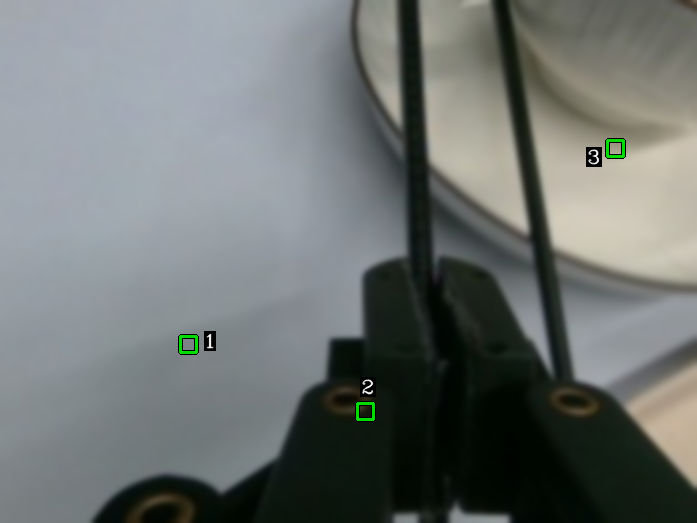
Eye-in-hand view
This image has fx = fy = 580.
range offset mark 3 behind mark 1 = 57 millimeters
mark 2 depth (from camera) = 68 millimeters
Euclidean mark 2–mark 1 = 99 millimeters
